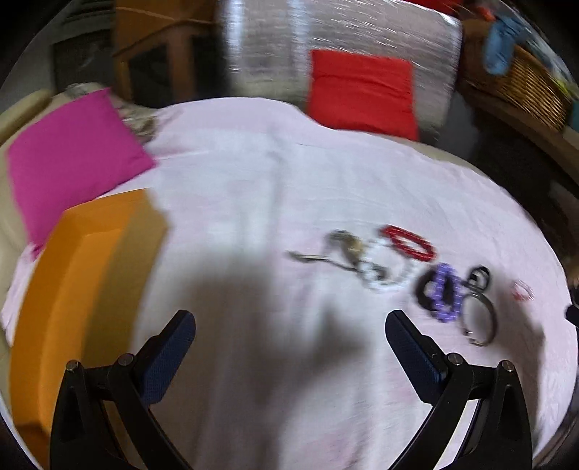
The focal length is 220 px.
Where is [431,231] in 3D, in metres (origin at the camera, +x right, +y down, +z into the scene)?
(0.186, -0.021, 0.246)

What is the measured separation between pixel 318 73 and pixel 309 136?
42.8cm

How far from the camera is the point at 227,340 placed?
0.17 meters

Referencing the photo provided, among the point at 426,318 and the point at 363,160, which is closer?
the point at 426,318

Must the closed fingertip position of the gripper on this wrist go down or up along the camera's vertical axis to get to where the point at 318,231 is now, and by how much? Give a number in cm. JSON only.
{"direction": "up", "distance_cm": 5.3}

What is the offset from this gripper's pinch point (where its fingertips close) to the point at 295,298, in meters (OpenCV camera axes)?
(0.006, 0.010, 0.061)

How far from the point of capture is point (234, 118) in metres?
0.47

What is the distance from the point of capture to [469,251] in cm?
22.3

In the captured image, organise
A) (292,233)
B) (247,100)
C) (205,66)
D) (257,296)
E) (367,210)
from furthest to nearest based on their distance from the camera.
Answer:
(205,66) → (247,100) → (367,210) → (292,233) → (257,296)

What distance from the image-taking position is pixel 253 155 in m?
0.41

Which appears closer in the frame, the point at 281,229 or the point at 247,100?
the point at 281,229

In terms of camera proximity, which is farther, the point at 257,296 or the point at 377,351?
the point at 257,296

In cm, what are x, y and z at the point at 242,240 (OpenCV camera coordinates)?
(-5.1, -0.8, 24.0)

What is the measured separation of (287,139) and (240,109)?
19.3 cm

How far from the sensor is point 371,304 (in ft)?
0.61

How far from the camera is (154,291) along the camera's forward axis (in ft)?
0.64

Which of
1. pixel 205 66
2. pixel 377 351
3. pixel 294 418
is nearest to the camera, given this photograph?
pixel 294 418

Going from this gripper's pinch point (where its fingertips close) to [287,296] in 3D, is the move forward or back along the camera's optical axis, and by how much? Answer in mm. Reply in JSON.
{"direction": "forward", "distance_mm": 63}

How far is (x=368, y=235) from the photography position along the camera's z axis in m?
0.24

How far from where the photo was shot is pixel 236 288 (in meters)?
0.20

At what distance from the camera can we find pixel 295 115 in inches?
19.74

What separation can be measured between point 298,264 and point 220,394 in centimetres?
13.9

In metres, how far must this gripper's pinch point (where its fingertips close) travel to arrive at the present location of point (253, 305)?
0.07

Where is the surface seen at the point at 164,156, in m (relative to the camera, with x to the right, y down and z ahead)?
(-0.321, -0.236, 0.472)

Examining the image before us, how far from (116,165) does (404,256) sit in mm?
549

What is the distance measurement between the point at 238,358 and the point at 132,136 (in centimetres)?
55.8

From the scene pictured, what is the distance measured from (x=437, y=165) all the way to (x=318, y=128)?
0.30 m
